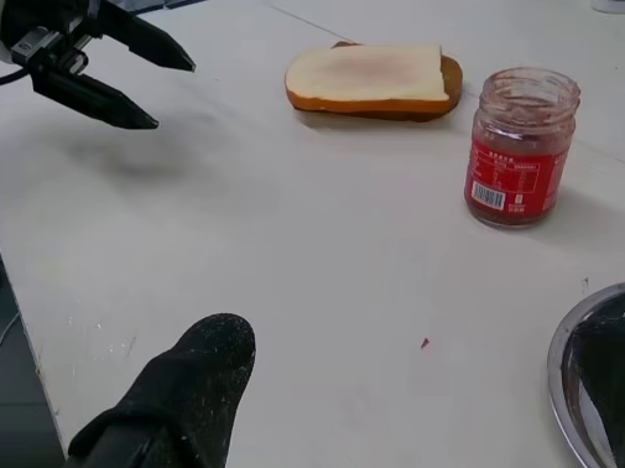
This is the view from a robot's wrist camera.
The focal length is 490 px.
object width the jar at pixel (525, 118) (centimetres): 5.3
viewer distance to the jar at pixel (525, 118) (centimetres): 25.9
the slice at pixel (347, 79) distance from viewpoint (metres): 0.420
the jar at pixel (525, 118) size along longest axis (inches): 3.6
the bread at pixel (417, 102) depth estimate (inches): 15.5
